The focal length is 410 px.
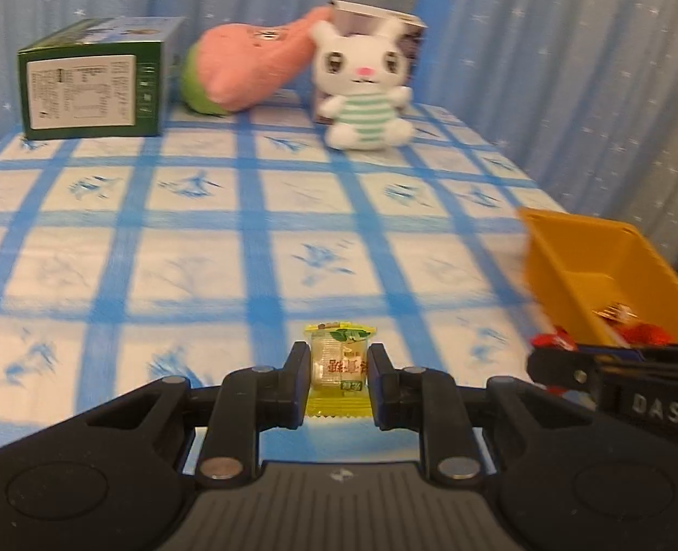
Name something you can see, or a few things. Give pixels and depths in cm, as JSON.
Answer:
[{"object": "curtain", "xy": [596, 45], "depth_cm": 63.1}]

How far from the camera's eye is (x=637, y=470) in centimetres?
5.0

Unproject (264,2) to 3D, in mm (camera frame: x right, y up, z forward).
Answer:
(-150, 539, 667)

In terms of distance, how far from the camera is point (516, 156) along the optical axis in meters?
0.85

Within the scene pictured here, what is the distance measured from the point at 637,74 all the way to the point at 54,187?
1.17 m

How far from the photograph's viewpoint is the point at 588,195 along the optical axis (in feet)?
3.14

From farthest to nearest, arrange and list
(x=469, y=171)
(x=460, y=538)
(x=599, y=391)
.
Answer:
1. (x=469, y=171)
2. (x=599, y=391)
3. (x=460, y=538)

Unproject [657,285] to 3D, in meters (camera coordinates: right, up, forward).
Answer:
(0.376, -0.018, 0.374)

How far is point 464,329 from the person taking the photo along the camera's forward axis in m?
0.33

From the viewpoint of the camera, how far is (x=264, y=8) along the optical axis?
0.68 meters

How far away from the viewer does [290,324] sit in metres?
0.30

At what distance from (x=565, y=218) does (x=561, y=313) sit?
0.393 feet

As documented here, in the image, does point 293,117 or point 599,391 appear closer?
point 599,391

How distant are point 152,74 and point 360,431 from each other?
1.456 feet

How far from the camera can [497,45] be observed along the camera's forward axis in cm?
69.7

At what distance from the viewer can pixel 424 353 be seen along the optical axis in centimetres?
30.5

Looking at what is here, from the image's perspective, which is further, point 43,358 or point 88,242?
point 88,242

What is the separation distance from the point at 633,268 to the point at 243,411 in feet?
1.66
